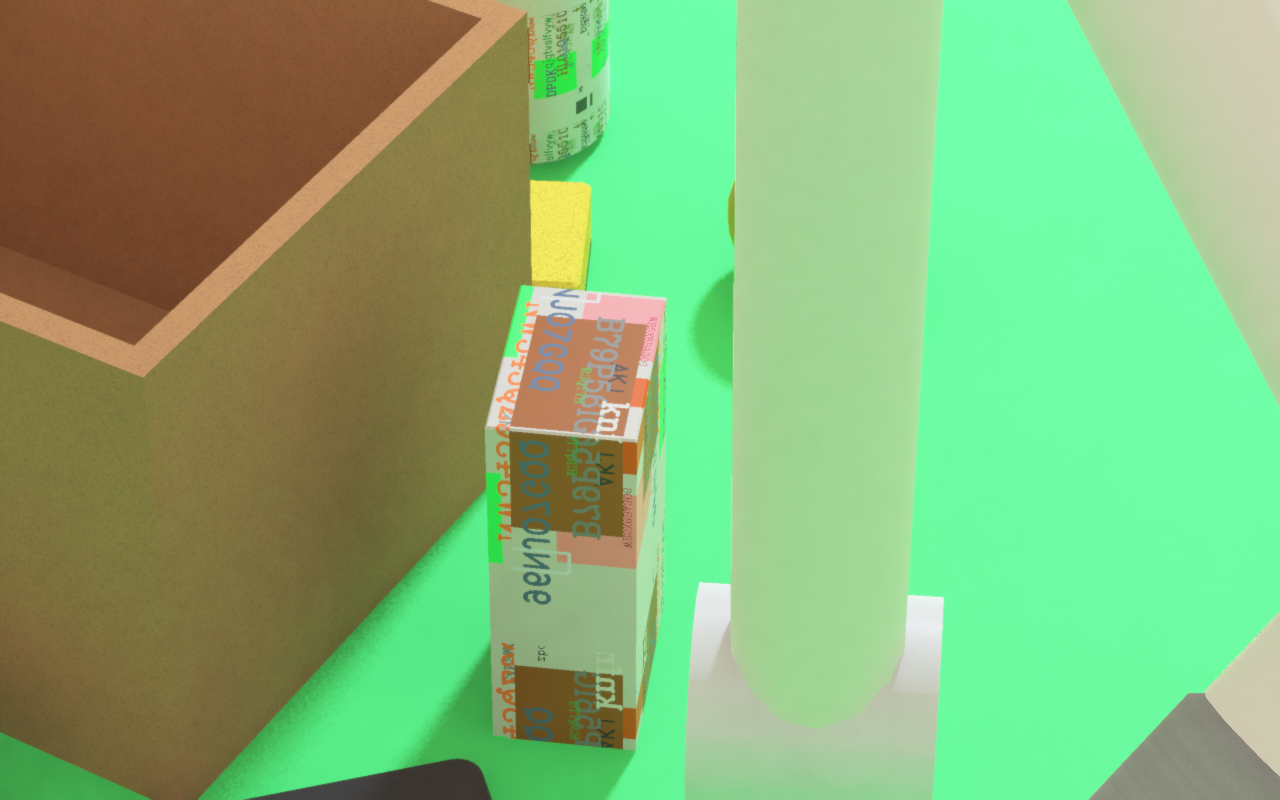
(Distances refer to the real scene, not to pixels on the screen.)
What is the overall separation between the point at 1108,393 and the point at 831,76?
2.072 feet

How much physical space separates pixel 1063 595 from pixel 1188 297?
20.7cm

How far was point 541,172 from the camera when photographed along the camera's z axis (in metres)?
1.961

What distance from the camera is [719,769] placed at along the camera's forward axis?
4.834 ft

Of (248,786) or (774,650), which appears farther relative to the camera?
(248,786)

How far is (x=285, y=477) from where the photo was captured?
5.340 feet

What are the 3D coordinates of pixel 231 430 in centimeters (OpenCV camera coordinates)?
(-15.1, 1.1, 157.7)

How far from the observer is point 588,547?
5.272 feet

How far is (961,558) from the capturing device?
176.0 cm

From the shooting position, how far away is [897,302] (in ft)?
4.319

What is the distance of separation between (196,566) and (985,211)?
0.499 metres

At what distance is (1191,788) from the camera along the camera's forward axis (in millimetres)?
960

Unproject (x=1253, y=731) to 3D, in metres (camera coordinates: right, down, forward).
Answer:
(0.138, 0.075, 0.960)

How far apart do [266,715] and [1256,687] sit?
77.5 centimetres

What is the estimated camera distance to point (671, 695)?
5.571 feet

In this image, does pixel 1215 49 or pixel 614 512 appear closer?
pixel 1215 49

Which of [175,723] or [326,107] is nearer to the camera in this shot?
[175,723]
